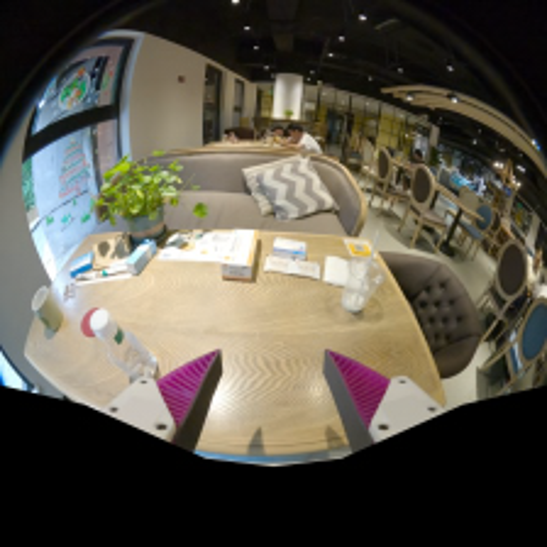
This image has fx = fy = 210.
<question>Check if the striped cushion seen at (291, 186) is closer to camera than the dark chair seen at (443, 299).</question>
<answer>No.</answer>
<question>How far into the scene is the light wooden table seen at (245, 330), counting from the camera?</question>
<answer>It's 16.3 inches away.</answer>
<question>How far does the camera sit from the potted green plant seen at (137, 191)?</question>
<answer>Close to 18.1 inches.</answer>
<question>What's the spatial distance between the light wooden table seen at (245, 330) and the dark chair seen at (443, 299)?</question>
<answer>Somewhere around 32.0 inches.</answer>
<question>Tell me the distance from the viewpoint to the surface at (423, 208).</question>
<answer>I'd estimate 71.1 inches.</answer>
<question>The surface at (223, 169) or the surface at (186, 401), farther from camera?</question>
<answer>The surface at (223, 169), by depth.</answer>
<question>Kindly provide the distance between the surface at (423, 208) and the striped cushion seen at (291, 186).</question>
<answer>Roughly 64.2 inches in a straight line.</answer>
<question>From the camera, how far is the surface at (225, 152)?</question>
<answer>Roughly 52.8 inches from the viewpoint.</answer>
